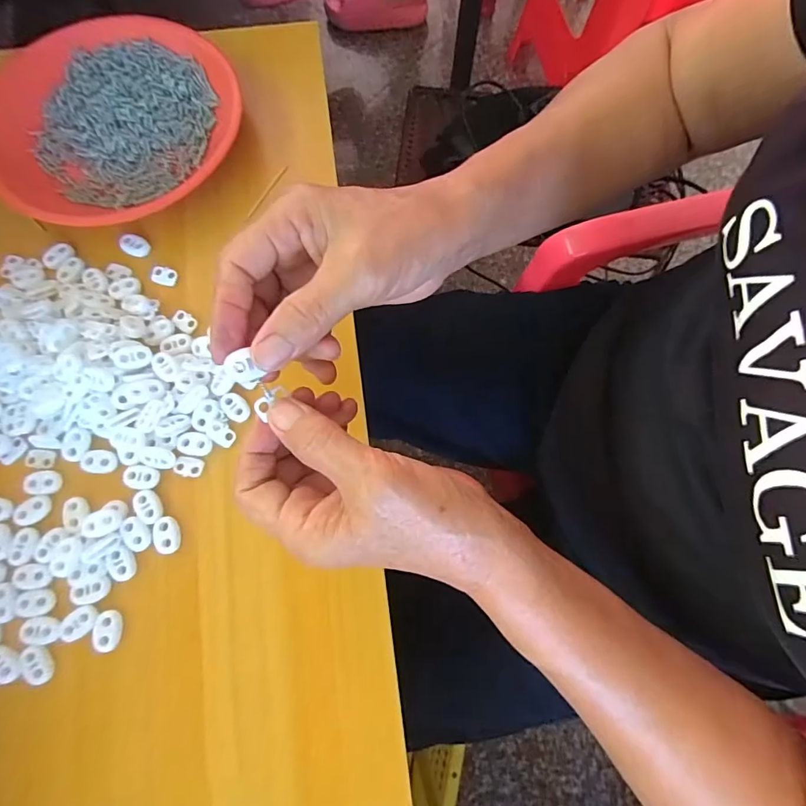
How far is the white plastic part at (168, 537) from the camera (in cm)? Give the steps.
Edge pixels: (167, 515), (166, 555)
Physical size ≈ 2.5 cm
Size in pixels = √((167 - 166)² + (555 - 515)²) = 40 px
Focal length ≈ 460 px
Depth = focal length × physical size / size in pixels = 460 × 2.5 / 40 = 28.8 cm
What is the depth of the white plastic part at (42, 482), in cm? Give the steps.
Edge pixels: (23, 483), (62, 482)
Physical size ≈ 2.5 cm
Size in pixels = √((62 - 23)² + (483 - 482)²) = 39 px
Depth = focal length × physical size / size in pixels = 460 × 2.5 / 39 = 29.5 cm
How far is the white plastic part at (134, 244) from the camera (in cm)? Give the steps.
Edge pixels: (117, 240), (151, 251)
Physical size ≈ 2.6 cm
Size in pixels = √((151 - 117)² + (251 - 240)²) = 36 px
Depth = focal length × physical size / size in pixels = 460 × 2.6 / 36 = 33.2 cm
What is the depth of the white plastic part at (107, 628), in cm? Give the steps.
Edge pixels: (107, 610), (107, 653)
Physical size ≈ 2.6 cm
Size in pixels = 653 - 610 = 43 px
Depth = focal length × physical size / size in pixels = 460 × 2.6 / 43 = 27.8 cm
